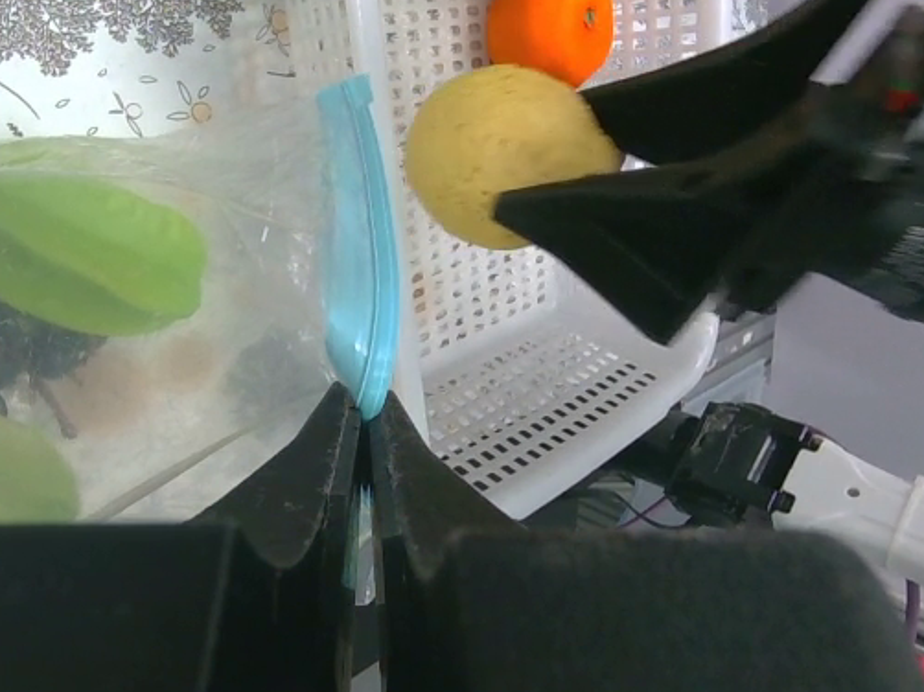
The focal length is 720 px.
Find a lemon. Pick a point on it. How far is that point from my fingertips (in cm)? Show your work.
Where the fingertips would meet: pixel (363, 401), depth ≈ 14.9 cm
Lemon: pixel (501, 127), depth ≈ 26.7 cm
Ahead = object depth − fingertip depth = 26.7 − 14.9 = 11.8 cm
Right of the fingertips ≈ 5.0 cm
Down from the fingertips ≈ -8.7 cm
Total distance = √(ahead² + right² + down²) = √(11.8² + 5.0² + (-8.7)²) = 15.5 cm
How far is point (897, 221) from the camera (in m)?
0.204
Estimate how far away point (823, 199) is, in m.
0.191
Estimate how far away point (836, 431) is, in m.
0.752
